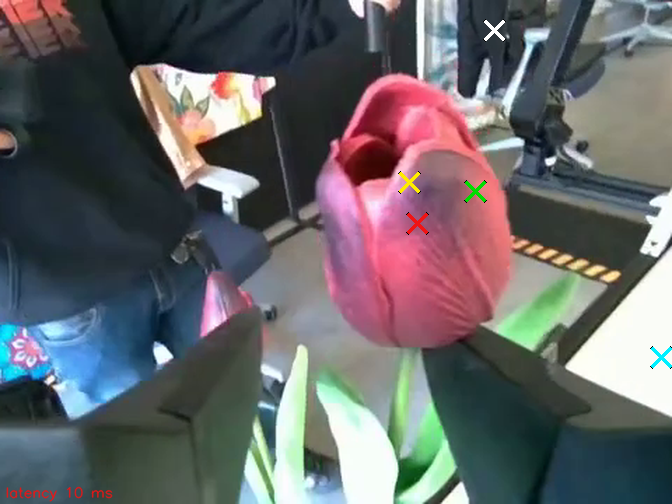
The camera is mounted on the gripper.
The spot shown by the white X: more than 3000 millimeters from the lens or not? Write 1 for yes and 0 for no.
0
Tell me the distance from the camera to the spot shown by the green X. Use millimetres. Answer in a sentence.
The camera is 74 millimeters from the spot shown by the green X.
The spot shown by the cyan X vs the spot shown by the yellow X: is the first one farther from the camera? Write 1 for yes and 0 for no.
1
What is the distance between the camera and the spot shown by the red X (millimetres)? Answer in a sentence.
I'd estimate 73 millimeters.
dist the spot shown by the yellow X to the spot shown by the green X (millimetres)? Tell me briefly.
11 millimeters
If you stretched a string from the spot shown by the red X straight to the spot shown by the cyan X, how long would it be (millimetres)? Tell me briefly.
Looks like 607 millimeters.
